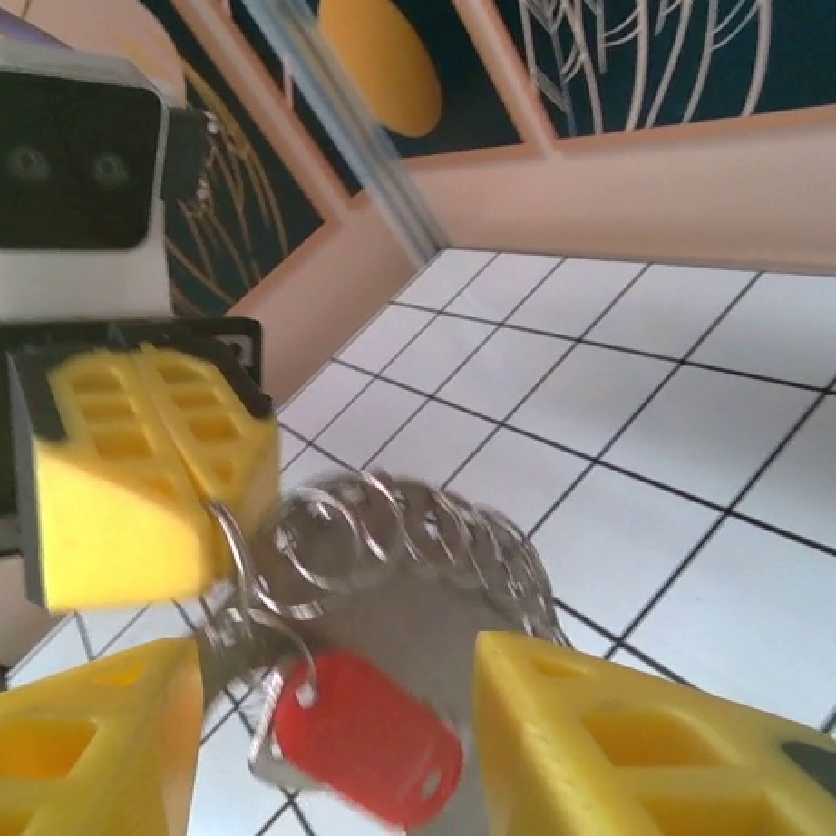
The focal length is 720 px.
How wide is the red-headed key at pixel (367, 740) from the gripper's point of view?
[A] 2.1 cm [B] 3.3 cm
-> [A] 2.1 cm
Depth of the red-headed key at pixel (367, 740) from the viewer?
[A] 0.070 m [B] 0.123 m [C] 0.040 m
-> [B] 0.123 m
